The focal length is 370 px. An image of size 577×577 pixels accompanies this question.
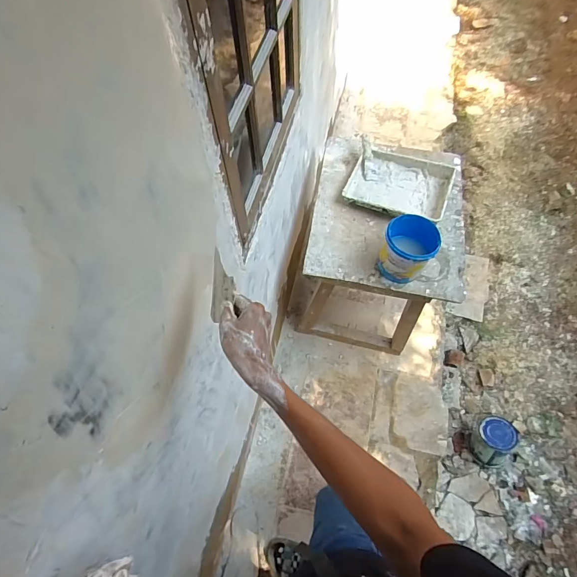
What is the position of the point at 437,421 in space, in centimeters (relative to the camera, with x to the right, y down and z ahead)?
(62.2, 55.6, 148.6)

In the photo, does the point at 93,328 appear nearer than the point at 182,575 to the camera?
Yes

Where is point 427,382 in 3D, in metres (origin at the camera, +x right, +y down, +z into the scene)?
(0.601, 0.408, 1.550)

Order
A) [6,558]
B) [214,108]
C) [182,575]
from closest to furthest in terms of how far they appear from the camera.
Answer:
[6,558] < [214,108] < [182,575]

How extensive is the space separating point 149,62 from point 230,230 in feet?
1.264

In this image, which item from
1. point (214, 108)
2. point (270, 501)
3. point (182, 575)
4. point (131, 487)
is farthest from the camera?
point (270, 501)

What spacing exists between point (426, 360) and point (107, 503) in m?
1.418

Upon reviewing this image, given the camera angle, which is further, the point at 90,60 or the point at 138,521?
the point at 138,521

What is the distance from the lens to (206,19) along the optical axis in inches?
21.46

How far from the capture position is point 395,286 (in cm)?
119.7

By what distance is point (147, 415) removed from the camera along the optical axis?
0.554 metres

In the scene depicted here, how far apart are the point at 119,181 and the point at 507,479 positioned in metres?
1.837

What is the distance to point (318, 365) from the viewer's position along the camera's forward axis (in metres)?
1.596

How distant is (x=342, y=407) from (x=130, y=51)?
139.4 cm

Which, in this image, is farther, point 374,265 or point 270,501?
point 270,501

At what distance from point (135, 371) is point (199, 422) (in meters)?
0.345

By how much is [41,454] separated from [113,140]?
30.9cm

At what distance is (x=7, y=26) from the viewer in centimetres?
25.9

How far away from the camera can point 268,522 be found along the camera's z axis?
131.8 cm

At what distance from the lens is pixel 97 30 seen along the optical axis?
340mm

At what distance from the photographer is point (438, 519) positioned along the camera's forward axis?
1.441 meters

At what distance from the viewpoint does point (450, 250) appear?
1.284 metres

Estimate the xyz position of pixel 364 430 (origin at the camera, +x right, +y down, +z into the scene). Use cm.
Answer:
(31.1, 58.1, 146.8)
